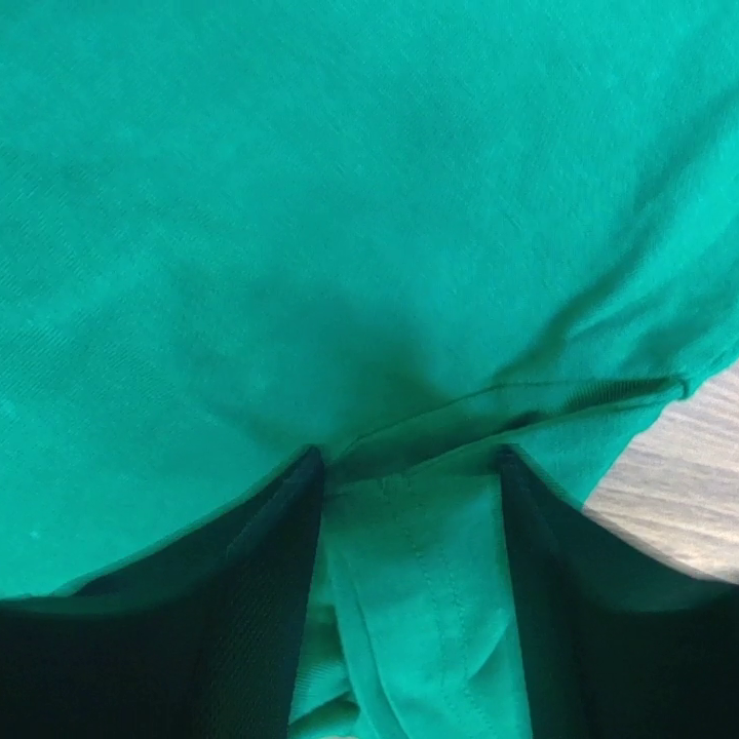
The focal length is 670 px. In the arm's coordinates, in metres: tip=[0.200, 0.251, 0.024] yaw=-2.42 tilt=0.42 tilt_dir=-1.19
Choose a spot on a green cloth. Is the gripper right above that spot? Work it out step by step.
Green cloth: at (192, 234)
Where the gripper would land: (407, 444)
Gap right in the picture ≈ -0.041 m
Gap up in the picture ≈ 0.051 m
Picture right, in the arm's axes = (cos(yaw), sin(yaw)) = (cos(-2.42), sin(-2.42)) = (-0.751, -0.661)
Picture up, in the arm's axes = (-sin(yaw), cos(yaw)) = (0.661, -0.751)
Move = gap right × picture right + gap up × picture up = -0.041 × (-0.751, -0.661) + 0.051 × (0.661, -0.751) = (0.065, -0.011) m
Goal = tip + move = (0.200, 0.251) + (0.065, -0.011) = (0.265, 0.240) m
Distance to move = √(0.065² + (-0.011)²) = 0.066 m
Lined up (within 0.02 m)? 0.066 ≥ 0.02, so no
